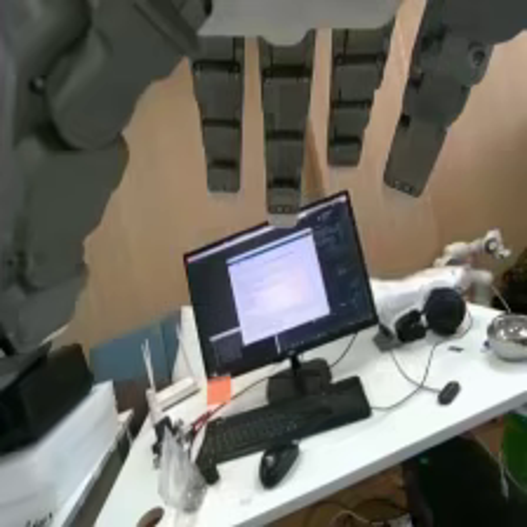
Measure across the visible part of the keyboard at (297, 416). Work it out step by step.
True size ≈ 42.9 cm
Edges: (203, 446), (364, 396)
Apparent size = √((364 − 203)² + (446 − 396)²) = 169 px
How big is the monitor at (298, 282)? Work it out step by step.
True size ≈ 52.5 cm
Edges: (197, 323), (361, 258)
Apparent size = √((361 − 197)² + (323 − 258)²) = 176 px
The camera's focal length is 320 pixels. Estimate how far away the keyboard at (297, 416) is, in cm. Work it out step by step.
Distance = focal length × true size / apparent size = 320 × 42.9 / 169 = 81.2 cm
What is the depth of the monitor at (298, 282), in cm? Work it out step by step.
Distance = focal length × true size / apparent size = 320 × 52.5 / 176 = 95.5 cm
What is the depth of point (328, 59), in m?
2.484
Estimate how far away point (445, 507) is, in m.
0.821
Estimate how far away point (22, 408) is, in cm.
80.9
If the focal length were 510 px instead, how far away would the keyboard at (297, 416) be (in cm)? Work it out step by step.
Distance = focal length × true size / apparent size = 510 × 42.9 / 169 = 129.5 cm
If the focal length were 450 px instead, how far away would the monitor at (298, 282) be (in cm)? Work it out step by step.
Distance = focal length × true size / apparent size = 450 × 52.5 / 176 = 134.2 cm
